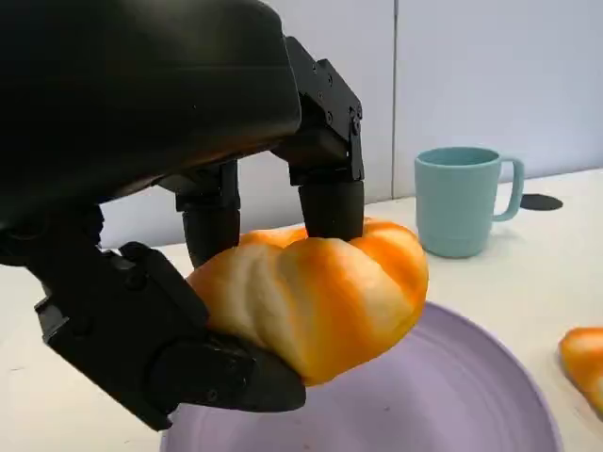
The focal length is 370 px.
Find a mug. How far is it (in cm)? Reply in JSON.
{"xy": [455, 178], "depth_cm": 35.0}
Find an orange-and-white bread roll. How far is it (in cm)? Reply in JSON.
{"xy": [580, 347], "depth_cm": 22.4}
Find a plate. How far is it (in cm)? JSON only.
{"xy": [448, 391], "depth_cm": 23.4}
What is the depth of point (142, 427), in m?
0.234
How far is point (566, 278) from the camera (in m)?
0.344
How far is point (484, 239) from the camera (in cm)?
39.3
